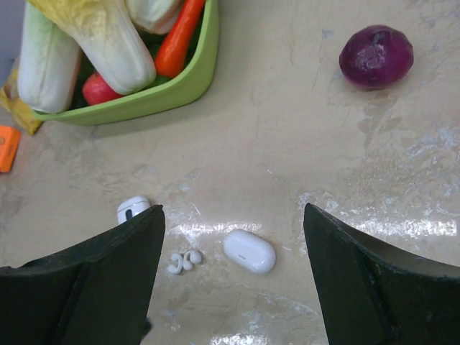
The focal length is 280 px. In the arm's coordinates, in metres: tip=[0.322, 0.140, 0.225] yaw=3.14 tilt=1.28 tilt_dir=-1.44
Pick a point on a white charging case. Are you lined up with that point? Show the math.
White charging case: at (251, 251)
Spot straight below the gripper: (306, 252)
Gap right in the image: about -0.057 m
Gap up in the image: about 0.000 m
Image right, in the arm's axes = (cos(yaw), sin(yaw)) = (cos(3.14), sin(3.14)) = (-1.000, 0.002)
Image up, in the arm's axes = (-sin(yaw), cos(yaw)) = (-0.002, -1.000)
Move = gap right * image right + gap up * image up = -0.057 * (-1.000, 0.002) + 0.000 * (-0.002, -1.000) = (0.057, 0.000) m
Goal = tip + move = (0.322, 0.140) + (0.057, 0.000) = (0.379, 0.140) m
Distance to move = sqrt(0.057^2 + 0.000^2) = 0.057 m
Lined up (within 0.02 m)? 0.057 >= 0.02, so no
